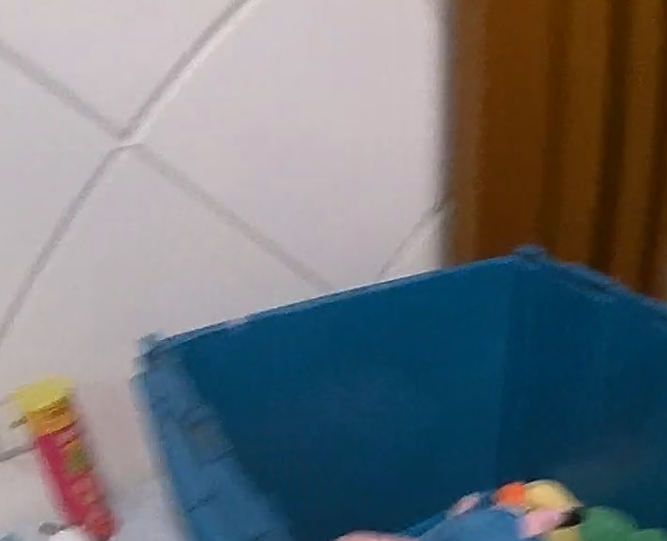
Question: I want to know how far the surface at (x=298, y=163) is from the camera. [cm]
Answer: It's about 74.9 cm away.

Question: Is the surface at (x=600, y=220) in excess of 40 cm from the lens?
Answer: yep

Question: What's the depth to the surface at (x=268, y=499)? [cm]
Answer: That's 51.6 cm.

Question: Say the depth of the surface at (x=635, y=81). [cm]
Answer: About 77.2 cm from the camera.

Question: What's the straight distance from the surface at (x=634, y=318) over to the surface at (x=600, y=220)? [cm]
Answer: The distance is about 45.0 cm.

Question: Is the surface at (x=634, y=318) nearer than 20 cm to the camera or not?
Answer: nope

